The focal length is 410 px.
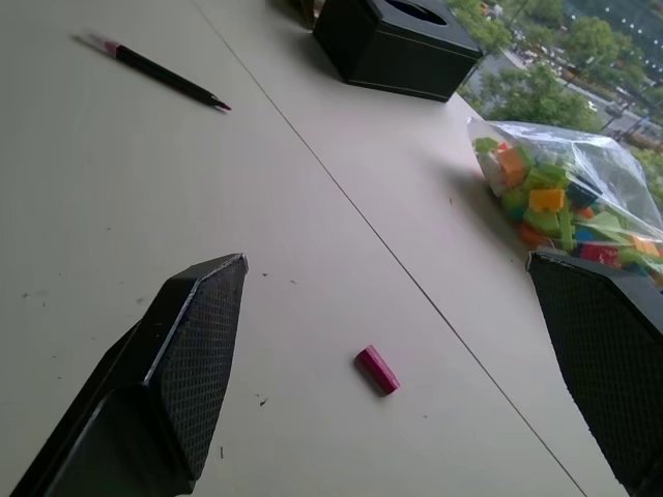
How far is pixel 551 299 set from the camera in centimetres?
9.2

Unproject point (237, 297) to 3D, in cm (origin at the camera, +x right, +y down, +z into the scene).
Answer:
(-2.1, 1.2, 10.0)

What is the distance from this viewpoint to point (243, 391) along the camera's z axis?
22.1 centimetres

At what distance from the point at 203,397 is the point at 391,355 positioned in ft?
0.735

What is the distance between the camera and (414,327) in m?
0.310

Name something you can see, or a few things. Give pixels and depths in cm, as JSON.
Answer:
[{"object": "cap", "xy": [377, 371], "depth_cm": 25.8}]

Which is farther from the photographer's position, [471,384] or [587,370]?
[471,384]

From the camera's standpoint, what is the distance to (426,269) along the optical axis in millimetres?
359

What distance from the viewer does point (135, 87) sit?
339mm

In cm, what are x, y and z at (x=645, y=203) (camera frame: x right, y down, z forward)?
(32.6, -4.5, 41.1)

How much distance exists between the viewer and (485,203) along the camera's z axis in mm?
479

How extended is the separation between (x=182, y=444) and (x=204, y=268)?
0.037 m

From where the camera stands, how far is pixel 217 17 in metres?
0.486

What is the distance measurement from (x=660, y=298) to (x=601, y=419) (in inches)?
0.97

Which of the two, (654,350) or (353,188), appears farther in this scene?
(353,188)

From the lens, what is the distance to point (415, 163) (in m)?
0.476

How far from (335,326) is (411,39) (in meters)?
0.373

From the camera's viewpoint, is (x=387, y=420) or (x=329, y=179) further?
(x=329, y=179)
